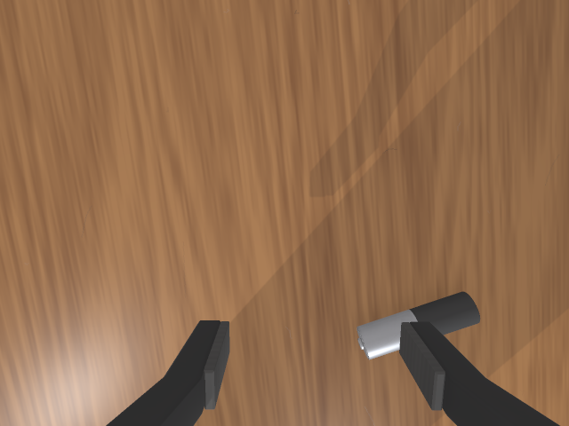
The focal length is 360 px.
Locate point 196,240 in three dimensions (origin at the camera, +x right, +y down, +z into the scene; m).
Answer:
(-0.038, 0.012, 0.155)

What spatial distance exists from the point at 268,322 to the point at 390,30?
135 millimetres

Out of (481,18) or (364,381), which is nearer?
(481,18)

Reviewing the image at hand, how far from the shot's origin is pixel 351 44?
146 millimetres

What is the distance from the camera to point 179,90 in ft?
0.479

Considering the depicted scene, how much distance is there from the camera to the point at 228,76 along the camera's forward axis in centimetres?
14.6

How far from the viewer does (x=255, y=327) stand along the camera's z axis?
0.529 ft

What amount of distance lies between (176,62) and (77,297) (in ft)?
0.359

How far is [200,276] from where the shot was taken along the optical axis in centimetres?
15.7

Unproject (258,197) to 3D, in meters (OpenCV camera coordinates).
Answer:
(-0.011, -0.007, 0.153)

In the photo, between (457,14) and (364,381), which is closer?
(457,14)

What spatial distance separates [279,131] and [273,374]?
0.361 feet

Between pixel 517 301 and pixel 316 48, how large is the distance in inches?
5.69

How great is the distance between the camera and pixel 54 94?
0.474ft

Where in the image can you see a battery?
(435,311)

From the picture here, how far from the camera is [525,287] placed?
0.163 m

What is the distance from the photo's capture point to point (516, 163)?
6.11 inches
